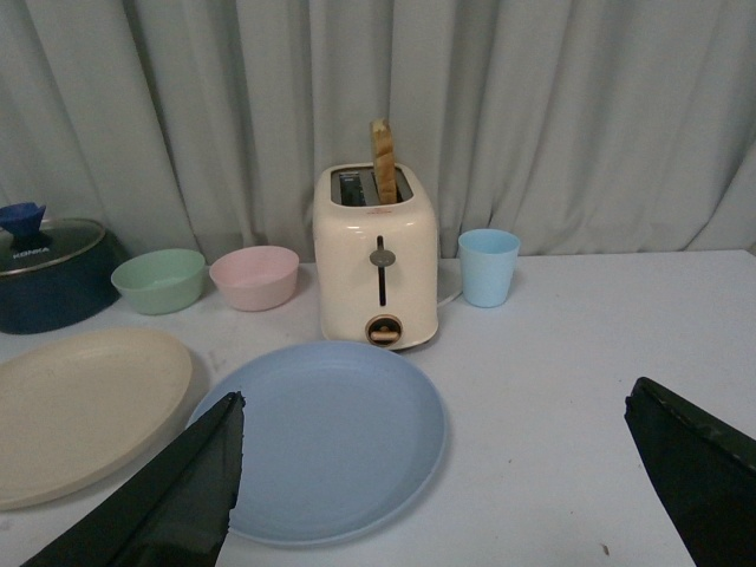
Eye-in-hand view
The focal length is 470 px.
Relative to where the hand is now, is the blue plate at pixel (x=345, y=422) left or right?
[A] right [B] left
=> B
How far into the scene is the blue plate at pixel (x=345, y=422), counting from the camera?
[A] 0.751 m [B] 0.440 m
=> B
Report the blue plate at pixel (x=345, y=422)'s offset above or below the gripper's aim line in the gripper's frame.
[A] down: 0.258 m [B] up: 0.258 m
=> A
